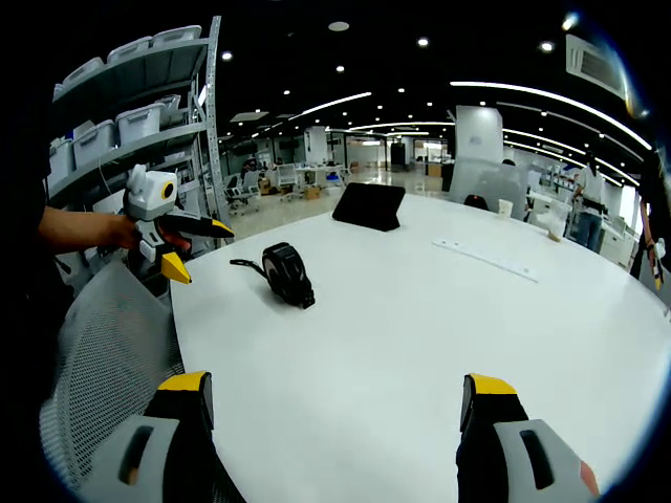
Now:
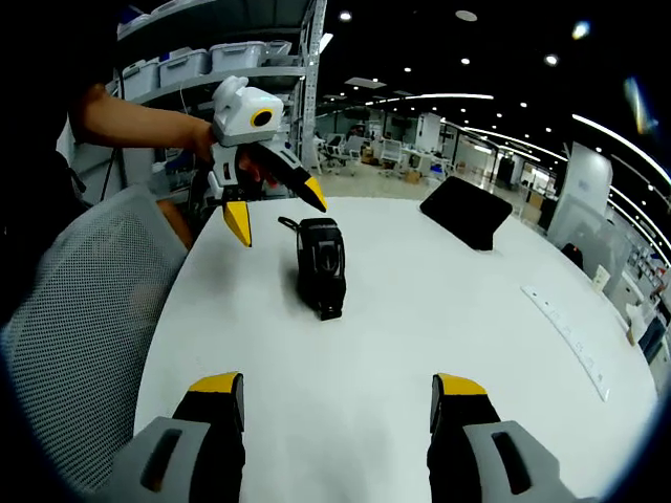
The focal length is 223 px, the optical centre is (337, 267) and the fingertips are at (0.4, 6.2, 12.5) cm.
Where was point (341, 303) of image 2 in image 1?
[312, 293]
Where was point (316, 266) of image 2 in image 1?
[288, 274]
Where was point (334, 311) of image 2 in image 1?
[311, 299]
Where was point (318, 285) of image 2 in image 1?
[293, 286]
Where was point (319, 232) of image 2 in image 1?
[281, 252]
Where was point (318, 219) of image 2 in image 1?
[276, 245]
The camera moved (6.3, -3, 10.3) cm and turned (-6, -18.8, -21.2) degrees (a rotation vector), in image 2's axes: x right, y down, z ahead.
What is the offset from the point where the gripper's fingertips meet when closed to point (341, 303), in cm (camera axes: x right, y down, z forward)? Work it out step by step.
Same point in image 1: (312, 293)
Lens distortion: small
Without the rotation = (312, 293) rotated by (6, 18.8, 21.2) degrees = (381, 273)
Shift in x = 381 - 341 = 40 px
Pixels from centre = 381 - 337 = 44 px
Depth = (focal length × move right - pixels from centre × move ahead) / shift = (223 × 6.3 - 44 × 10.3) / 40 = (1404.9 - 453.2) / 40 = 951.7 / 40 = 23.8 cm
Right of the camera = (x - centre x) × depth / focal length = (341 - 337) × 23.8 / 223 = 0.4 cm
Down from the camera = (y - centre y) × depth / focal length = (303 - 267) × 23.8 / 223 = 3.8 cm
Offset = (right, down, depth) - fingertips = (0.4, 3.8, 23.8) - (0.4, 6.2, 12.5) = (0.0, -2.4, 11.3) cm
If I closed now, would that point be between the fingertips? no
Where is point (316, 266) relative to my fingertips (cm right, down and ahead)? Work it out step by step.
Same point in image 1: (288, 274)
Lens distortion: small
Without the rotation = (288, 274) rotated by (6, 18.8, 21.2) degrees = (365, 246)
Shift in x = 365 - 316 = 49 px
Pixels from centre = 365 - 337 = 28 px
Depth = (focal length × move right - pixels from centre × move ahead) / shift = (223 × 6.3 - 28 × 10.3) / 49 = (1404.9 - 288.4) / 49 = 1116.5 / 49 = 22.8 cm
Right of the camera = (x - centre x) × depth / focal length = (316 - 337) × 22.8 / 223 = -2.1 cm
Down from the camera = (y - centre y) × depth / focal length = (266 - 267) × 22.8 / 223 = -0.1 cm
Offset = (right, down, depth) - fingertips = (-2.1, -0.1, 22.8) - (0.4, 6.2, 12.5) = (-2.5, -6.3, 10.3) cm
If I closed now, would that point be between the fingertips? no
